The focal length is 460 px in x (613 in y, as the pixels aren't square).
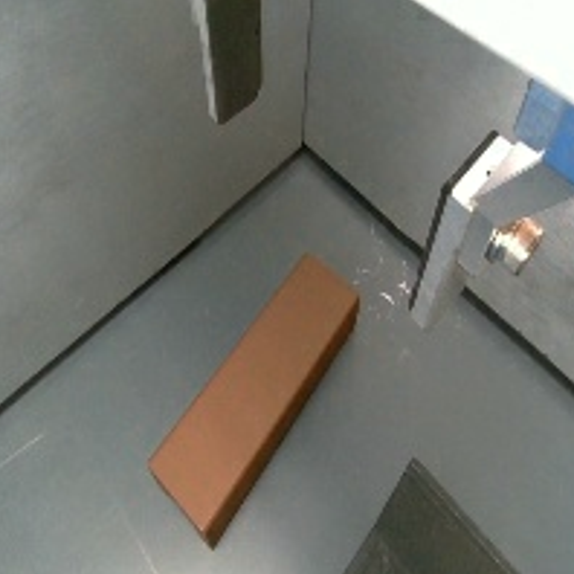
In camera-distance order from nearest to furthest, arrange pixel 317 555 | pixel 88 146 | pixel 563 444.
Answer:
pixel 317 555
pixel 563 444
pixel 88 146

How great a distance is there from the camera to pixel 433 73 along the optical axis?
349mm

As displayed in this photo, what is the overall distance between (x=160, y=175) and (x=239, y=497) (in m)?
0.187

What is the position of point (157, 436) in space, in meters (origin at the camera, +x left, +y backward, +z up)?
(0.083, -0.296, -0.073)

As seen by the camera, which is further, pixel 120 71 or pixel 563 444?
pixel 120 71

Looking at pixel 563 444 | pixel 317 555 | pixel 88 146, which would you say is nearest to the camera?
pixel 317 555

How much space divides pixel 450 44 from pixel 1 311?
0.349 meters

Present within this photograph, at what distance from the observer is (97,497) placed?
27.8 cm

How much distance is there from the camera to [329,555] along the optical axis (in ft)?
0.862

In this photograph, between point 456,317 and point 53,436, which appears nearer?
point 53,436

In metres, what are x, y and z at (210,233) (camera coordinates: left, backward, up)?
(0.063, -0.372, 0.033)

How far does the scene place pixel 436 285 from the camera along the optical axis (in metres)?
0.127

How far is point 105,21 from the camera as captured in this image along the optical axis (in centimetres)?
31.9

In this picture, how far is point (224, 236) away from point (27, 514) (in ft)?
0.644

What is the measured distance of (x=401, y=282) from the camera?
1.145ft

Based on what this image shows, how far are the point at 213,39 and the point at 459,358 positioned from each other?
0.823ft

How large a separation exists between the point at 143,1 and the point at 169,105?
58mm

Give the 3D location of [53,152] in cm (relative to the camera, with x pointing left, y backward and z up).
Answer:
(15.8, -30.6, 6.9)

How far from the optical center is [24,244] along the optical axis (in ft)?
0.985

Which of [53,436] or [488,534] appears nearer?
[488,534]

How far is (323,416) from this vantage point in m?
0.301

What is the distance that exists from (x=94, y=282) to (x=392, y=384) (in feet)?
0.708

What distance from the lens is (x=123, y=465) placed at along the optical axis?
28.7 cm
